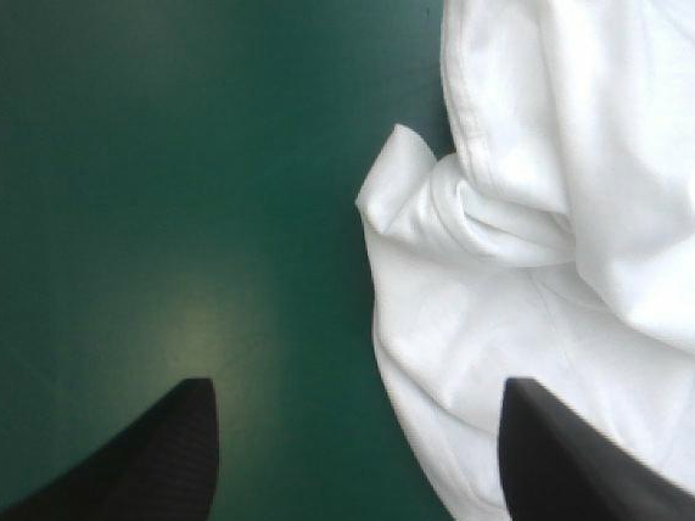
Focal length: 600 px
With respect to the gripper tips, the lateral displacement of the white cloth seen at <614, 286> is 10 centimeters right.
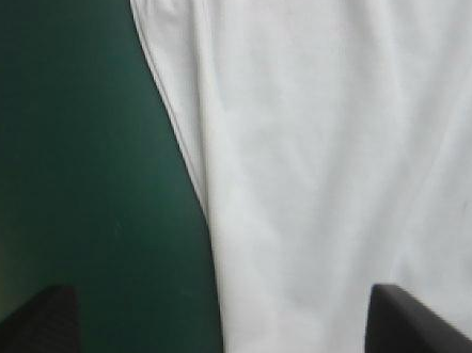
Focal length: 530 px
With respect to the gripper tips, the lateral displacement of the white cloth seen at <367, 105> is 8 centimeters right.
